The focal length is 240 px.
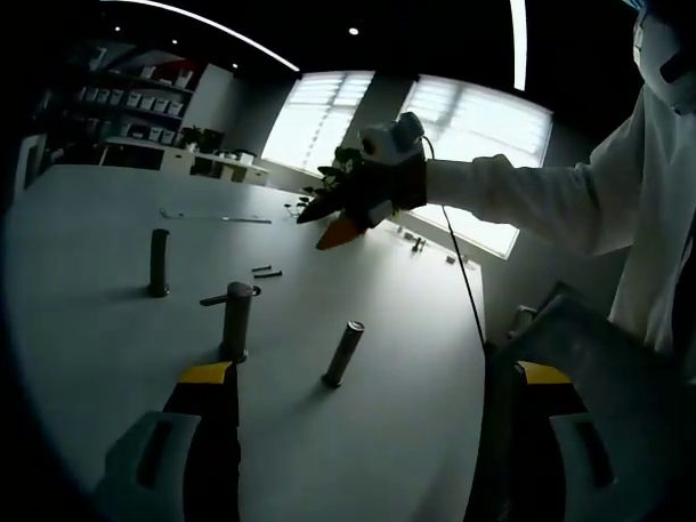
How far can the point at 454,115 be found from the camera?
2153 millimetres

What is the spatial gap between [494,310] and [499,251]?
58.9 cm

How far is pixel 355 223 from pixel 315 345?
0.485ft

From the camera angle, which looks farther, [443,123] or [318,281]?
[443,123]

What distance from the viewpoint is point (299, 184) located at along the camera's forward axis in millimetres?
3401

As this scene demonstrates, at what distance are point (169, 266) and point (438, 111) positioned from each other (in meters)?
2.920

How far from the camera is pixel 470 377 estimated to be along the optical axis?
0.258 metres

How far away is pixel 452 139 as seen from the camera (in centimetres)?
220.5

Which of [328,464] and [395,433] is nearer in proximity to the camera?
[328,464]

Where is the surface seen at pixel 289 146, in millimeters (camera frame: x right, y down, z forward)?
(-990, -1850, 3563)

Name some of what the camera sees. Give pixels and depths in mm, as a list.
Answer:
- sleeve [559,201]: 203 mm

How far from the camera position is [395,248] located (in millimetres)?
942

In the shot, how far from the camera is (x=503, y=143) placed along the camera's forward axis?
6.243 feet

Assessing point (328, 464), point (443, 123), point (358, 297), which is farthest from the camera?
point (443, 123)

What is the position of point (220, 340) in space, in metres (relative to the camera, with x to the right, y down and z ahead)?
(-0.114, 0.069, 0.184)

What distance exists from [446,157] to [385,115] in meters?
0.953

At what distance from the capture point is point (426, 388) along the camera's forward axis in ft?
0.717

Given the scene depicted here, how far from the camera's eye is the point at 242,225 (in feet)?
1.628
